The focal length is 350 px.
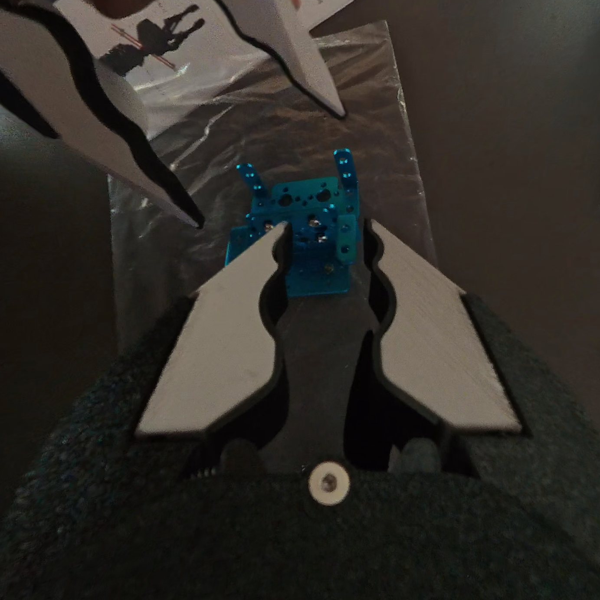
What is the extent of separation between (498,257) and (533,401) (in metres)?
0.122

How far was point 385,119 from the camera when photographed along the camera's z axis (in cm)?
18.0

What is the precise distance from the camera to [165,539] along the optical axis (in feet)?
0.170

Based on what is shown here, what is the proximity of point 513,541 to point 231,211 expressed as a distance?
0.597 feet

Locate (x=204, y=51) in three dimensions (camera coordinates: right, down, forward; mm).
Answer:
(-59, -153, 204)

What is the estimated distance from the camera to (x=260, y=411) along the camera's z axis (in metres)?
0.073

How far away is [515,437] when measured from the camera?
0.062 meters

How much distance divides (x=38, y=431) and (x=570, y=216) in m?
0.300

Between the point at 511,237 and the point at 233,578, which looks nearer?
the point at 233,578

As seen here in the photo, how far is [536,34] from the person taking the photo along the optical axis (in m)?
0.165

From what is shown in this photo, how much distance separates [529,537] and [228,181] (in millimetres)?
193

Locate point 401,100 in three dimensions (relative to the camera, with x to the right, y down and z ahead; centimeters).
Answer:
(5.7, -11.3, 17.9)

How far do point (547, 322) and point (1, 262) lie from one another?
0.992 feet

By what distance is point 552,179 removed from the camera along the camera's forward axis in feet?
0.530

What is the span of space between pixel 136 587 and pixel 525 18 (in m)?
0.267

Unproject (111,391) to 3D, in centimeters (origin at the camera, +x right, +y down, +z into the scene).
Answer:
(-3.7, 1.7, 7.6)

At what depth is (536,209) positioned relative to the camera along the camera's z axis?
0.534 ft

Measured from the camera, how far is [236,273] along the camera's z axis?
10.4 centimetres

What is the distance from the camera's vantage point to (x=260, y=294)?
0.096 m
